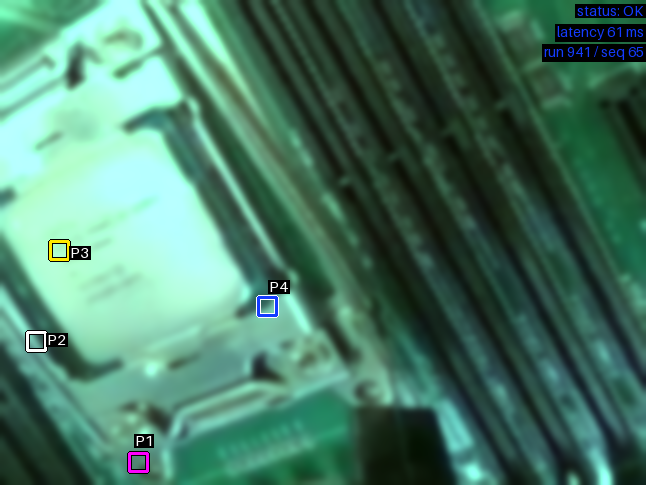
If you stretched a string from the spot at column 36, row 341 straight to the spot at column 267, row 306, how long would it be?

around 5.5cm

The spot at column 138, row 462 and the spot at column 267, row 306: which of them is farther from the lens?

the spot at column 138, row 462

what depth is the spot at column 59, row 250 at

around 17.8cm

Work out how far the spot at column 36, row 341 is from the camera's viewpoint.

around 19.4cm

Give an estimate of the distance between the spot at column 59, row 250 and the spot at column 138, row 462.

around 5.4cm

